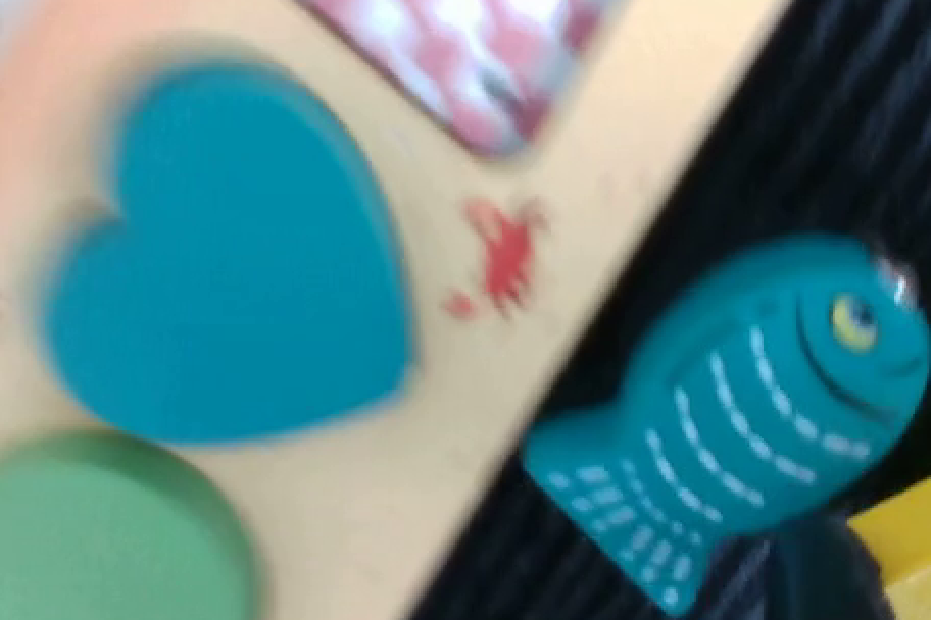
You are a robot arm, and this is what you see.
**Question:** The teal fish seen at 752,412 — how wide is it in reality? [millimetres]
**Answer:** 26 millimetres.

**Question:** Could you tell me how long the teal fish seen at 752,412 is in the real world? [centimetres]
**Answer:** 4.3 centimetres.

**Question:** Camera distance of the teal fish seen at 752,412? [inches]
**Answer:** 5.0 inches.

